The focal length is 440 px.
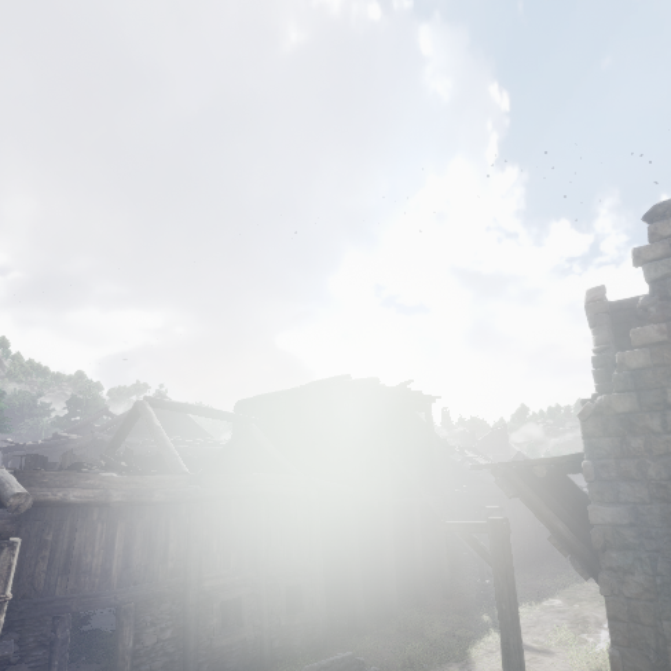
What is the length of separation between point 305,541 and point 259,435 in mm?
5522

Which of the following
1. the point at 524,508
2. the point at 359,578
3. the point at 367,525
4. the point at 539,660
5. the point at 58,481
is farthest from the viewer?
the point at 524,508

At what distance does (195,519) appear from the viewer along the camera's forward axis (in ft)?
43.5

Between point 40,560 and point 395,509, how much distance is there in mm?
17032

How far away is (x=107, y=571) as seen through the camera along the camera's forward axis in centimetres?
1144

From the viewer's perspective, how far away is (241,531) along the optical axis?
1418 cm

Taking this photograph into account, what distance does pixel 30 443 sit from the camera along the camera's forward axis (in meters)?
30.3

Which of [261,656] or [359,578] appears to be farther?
[359,578]

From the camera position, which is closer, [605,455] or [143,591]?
[605,455]

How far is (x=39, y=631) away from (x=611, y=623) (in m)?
12.3

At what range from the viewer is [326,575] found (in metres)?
21.0

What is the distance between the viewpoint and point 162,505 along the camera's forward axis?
12895 mm

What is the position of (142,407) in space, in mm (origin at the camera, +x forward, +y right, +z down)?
(17465, -7362, 2914)

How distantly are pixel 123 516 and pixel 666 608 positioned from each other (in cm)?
1266

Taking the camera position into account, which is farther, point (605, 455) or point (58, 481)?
point (58, 481)

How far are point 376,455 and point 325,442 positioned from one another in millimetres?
2512

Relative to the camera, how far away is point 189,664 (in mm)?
11821

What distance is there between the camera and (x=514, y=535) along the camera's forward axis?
28078 millimetres

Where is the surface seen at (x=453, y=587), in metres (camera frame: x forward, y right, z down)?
(22.97, 6.61, 14.21)

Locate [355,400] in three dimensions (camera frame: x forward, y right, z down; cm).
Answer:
(2041, 101, 318)

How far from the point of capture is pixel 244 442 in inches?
807

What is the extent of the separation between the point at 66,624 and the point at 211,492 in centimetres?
461

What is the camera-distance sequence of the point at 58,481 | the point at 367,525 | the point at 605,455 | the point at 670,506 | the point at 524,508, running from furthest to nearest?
the point at 524,508, the point at 367,525, the point at 58,481, the point at 605,455, the point at 670,506
